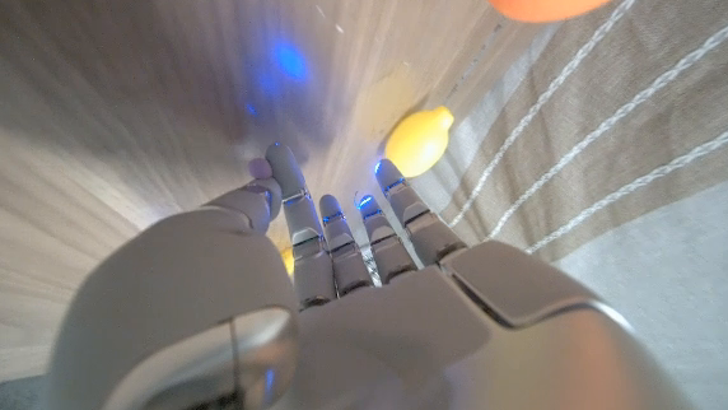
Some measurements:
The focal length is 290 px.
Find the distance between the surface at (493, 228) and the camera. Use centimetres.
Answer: Roughly 81.1 cm
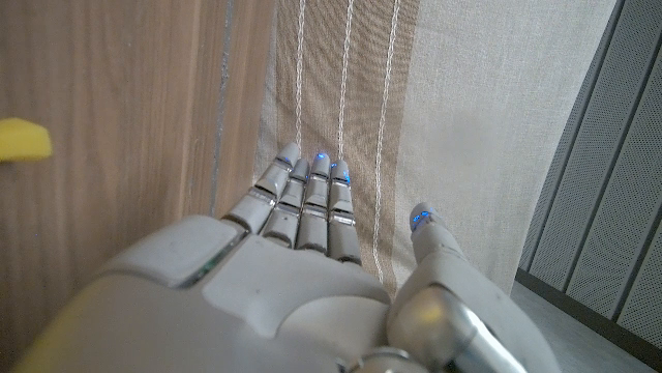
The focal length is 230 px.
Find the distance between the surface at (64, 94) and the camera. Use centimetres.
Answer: Roughly 10.8 cm
